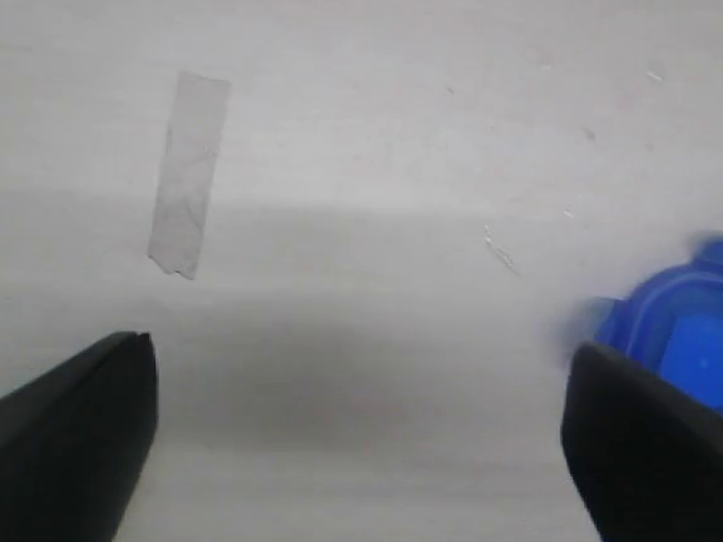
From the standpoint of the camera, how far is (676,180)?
0.260m

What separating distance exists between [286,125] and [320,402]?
0.370 ft

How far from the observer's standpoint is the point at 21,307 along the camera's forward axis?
24.2 cm

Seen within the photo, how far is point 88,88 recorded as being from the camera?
23.9 centimetres

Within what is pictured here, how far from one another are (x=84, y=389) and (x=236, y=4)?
0.193 m

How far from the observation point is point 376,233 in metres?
0.251

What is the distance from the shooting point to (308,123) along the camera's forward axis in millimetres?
246

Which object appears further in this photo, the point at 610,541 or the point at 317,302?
the point at 317,302

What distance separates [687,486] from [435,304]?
174 millimetres

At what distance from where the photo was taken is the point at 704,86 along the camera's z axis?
0.258 m

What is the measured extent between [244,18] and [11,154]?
103 millimetres

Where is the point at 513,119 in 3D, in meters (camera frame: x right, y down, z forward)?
(0.063, -0.063, 0.252)

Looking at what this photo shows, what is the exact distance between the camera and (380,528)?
0.259 meters

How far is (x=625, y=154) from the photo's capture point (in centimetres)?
25.7

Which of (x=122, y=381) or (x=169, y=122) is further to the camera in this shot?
(x=169, y=122)

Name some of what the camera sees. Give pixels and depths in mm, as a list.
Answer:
- lid [706,352]: 265 mm

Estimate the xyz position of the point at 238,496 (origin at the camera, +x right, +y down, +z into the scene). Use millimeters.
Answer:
(-49, 90, 253)
